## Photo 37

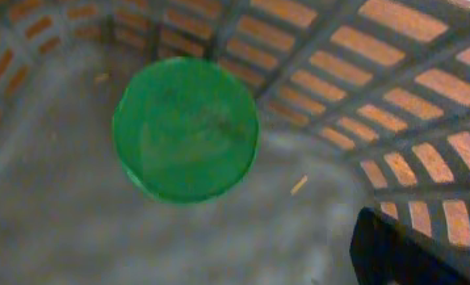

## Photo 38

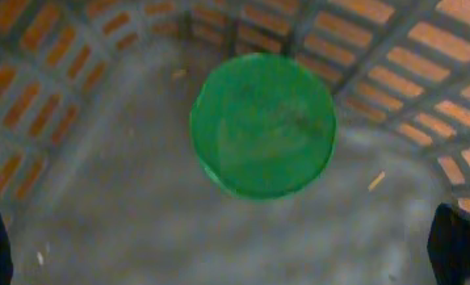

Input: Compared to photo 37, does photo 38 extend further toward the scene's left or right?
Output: Left
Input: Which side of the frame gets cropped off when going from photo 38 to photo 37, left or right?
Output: Left
